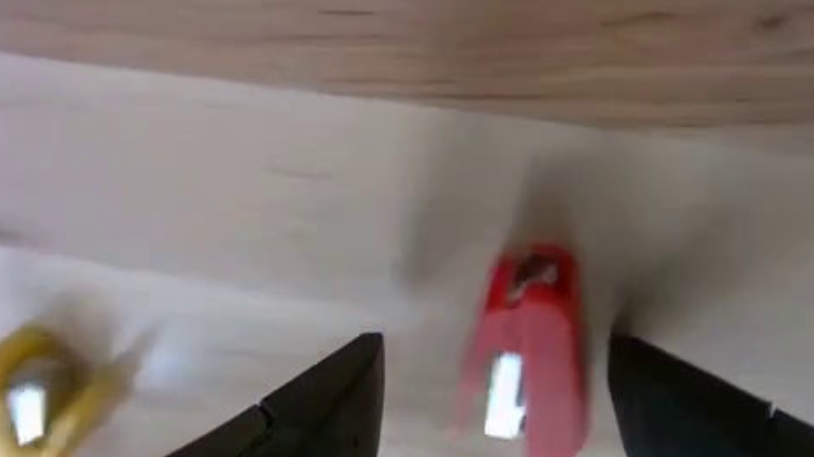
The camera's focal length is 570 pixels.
What translation, sideways and vertical only, points the jaws at the small red plastic staple remover at (x=523, y=349)? [cm] Roughly is fine.
right 0 cm, up 1 cm
Camera-to-small red plastic staple remover at (x=523, y=349) range?
[A] 16 cm
[B] 44 cm
[C] 26 cm
[D] 9 cm
D
